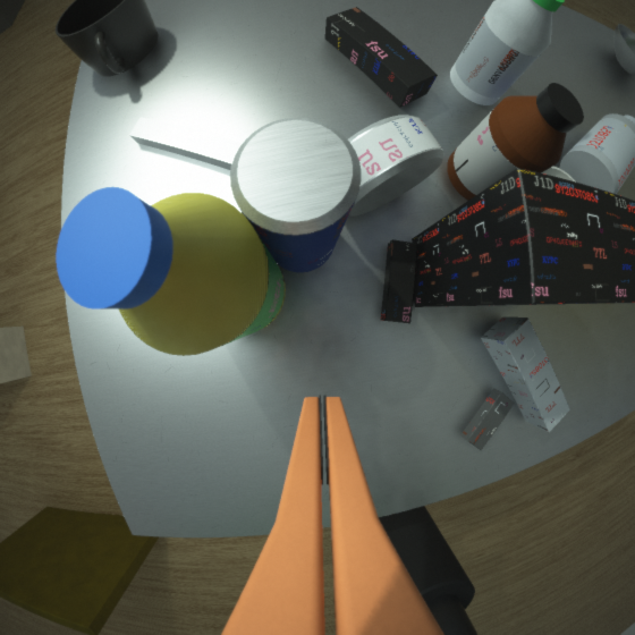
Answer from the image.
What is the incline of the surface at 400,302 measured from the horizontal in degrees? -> 0
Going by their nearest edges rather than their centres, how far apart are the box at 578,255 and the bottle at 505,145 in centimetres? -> 3.5
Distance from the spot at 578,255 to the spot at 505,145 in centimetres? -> 10.6
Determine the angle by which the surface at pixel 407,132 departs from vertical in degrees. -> 78
